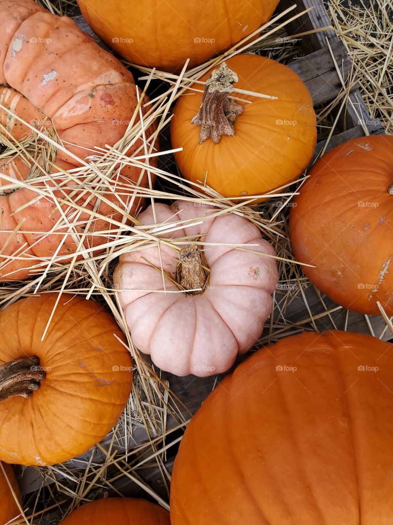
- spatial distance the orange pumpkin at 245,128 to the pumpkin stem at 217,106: 5.0 centimetres
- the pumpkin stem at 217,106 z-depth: 59.4 centimetres
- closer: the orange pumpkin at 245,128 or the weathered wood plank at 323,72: The orange pumpkin
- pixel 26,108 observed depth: 62.9 centimetres
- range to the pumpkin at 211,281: 65.5 centimetres
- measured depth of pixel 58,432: 62.7 centimetres
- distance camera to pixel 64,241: 65.3 centimetres
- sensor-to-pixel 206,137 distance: 62.4 centimetres
